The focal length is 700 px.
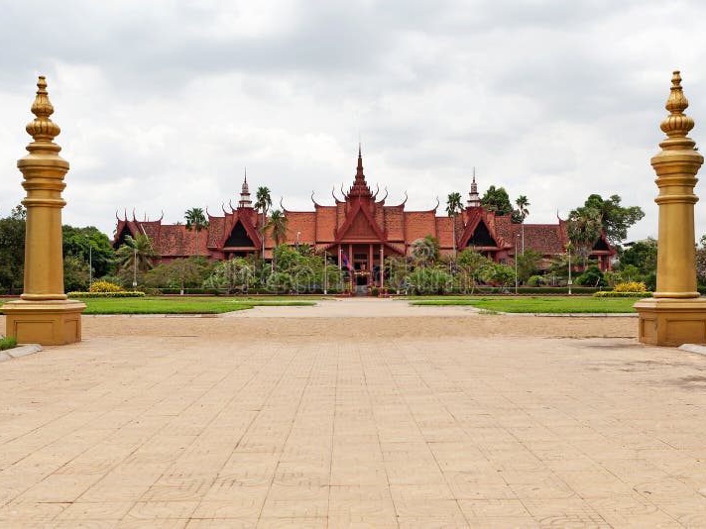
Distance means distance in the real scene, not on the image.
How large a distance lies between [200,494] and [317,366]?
18.4 feet

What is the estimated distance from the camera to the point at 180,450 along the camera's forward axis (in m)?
4.70

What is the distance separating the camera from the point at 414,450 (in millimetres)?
4656

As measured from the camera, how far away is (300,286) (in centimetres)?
5314

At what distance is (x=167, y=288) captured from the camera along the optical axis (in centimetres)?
5107

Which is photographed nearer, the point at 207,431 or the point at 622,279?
the point at 207,431

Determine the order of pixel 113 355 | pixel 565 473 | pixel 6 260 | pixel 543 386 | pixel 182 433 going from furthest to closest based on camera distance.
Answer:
pixel 6 260 > pixel 113 355 > pixel 543 386 > pixel 182 433 > pixel 565 473

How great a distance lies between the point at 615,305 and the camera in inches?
1116

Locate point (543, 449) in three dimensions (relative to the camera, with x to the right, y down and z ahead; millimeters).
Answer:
(1265, 1226, 4656)

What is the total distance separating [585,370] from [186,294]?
43898 mm

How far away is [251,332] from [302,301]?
21.8 m

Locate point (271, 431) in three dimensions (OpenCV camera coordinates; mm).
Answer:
(-608, 1243, 5245)

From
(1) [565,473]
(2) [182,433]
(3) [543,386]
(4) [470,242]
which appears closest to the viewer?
(1) [565,473]

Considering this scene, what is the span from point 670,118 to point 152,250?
173 ft

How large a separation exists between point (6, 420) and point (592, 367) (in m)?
6.75

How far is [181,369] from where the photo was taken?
9.04 meters

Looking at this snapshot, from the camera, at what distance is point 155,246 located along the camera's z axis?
66.4 m

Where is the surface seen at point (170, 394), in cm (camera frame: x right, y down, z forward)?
(-180, 129, 696)

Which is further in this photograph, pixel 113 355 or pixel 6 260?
pixel 6 260

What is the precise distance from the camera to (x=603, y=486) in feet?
12.5

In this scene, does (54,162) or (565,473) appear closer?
(565,473)

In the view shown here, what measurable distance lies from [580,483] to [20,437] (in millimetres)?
3818

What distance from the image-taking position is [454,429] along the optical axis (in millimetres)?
5274
